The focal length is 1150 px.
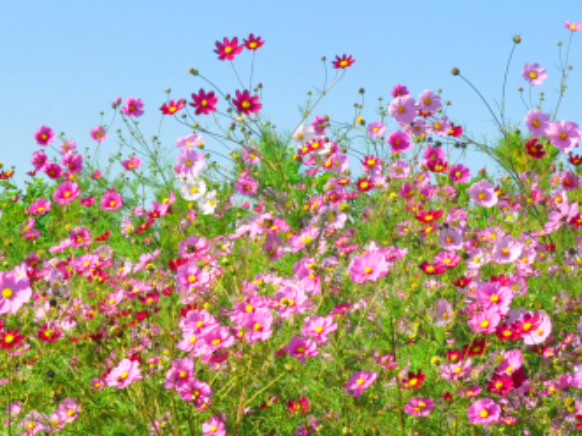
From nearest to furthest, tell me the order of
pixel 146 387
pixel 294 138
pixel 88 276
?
pixel 146 387, pixel 88 276, pixel 294 138

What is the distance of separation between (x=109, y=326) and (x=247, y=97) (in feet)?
3.65

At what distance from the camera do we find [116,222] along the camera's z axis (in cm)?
482

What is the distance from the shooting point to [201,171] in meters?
3.63

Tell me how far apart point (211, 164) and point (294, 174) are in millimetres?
340

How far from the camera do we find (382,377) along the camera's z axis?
269 centimetres

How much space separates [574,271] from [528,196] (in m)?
0.35

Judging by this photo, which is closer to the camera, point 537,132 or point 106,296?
point 106,296

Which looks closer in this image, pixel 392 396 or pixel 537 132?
pixel 392 396

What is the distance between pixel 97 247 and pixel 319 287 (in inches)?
42.1

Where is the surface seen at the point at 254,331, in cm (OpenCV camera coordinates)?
(-9, 25, 264)

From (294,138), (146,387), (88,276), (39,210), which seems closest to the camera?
(146,387)

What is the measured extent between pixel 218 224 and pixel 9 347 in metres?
2.00

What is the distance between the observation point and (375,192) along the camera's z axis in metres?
3.87

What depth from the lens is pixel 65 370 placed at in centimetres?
279

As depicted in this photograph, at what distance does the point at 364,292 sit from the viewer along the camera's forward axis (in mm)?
3032

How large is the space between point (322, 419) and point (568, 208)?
4.21 feet

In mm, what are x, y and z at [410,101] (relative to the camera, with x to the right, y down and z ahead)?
(349, -355, 3608)

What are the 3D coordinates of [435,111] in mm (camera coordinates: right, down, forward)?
(426, -327, 3661)

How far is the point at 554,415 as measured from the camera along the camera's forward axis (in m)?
3.11

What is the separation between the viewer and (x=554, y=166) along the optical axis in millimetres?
4152

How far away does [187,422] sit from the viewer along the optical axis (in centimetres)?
258

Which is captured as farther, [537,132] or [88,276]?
[537,132]
